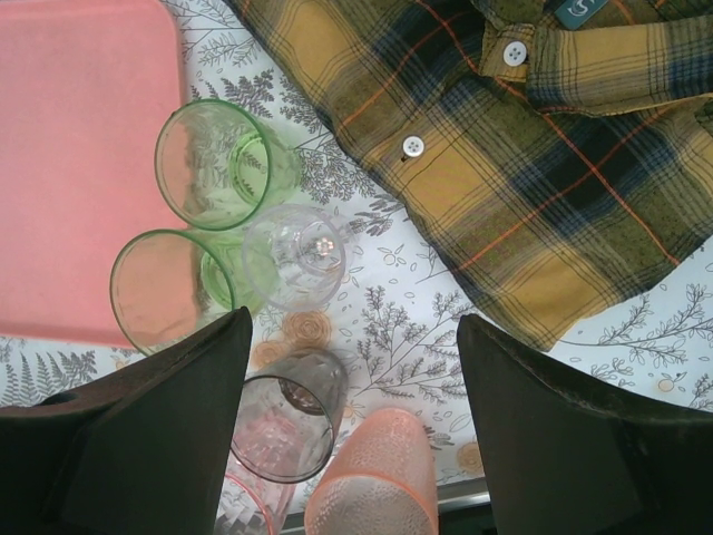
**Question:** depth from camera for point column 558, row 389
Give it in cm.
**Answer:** 8.2cm, roughly.

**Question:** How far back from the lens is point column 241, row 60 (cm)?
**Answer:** I'd estimate 31.1cm.

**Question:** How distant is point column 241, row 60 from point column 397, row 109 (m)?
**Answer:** I'd say 0.130m.

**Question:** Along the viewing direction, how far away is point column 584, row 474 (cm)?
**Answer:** Depth: 6.7cm.

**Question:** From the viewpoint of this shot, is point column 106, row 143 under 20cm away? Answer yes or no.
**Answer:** No

